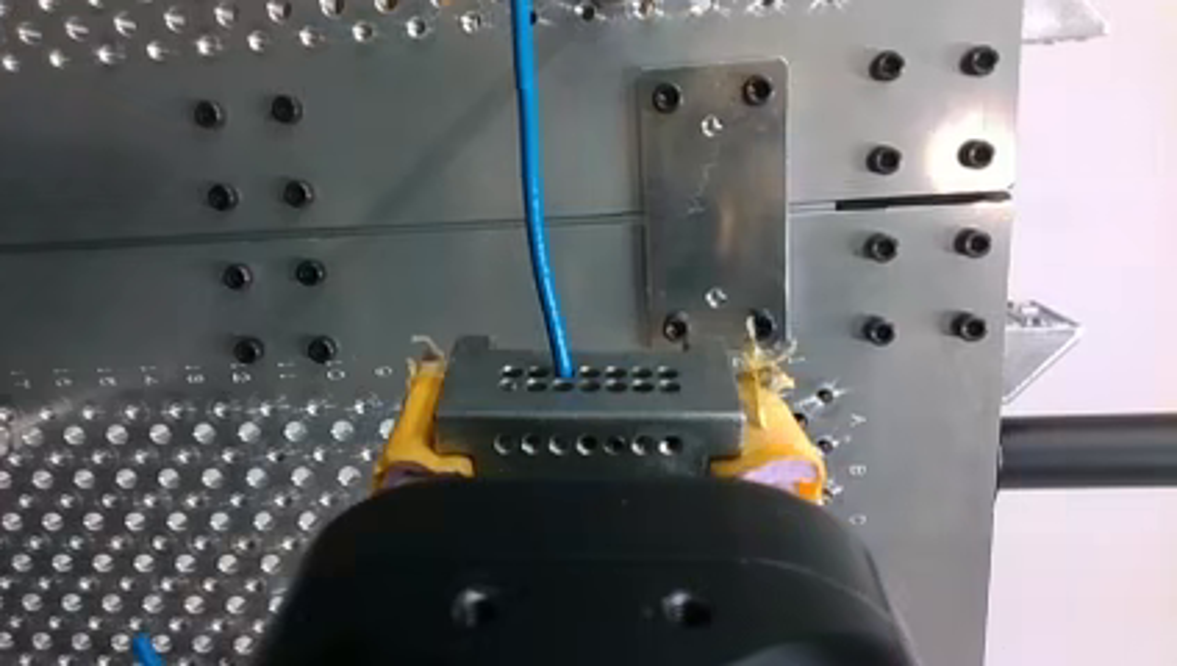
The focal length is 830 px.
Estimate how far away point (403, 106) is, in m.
0.309
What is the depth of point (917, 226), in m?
0.294
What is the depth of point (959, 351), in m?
0.303
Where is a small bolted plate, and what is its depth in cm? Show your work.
Location: (714, 195)
Opposite edges: (642, 203), (786, 203)
Size in pixels = 786 - 642 = 144 px
Real size: about 5.1 cm
Depth = focal length * real size / size in pixels = 830 * 5.1 / 144 = 29.4 cm
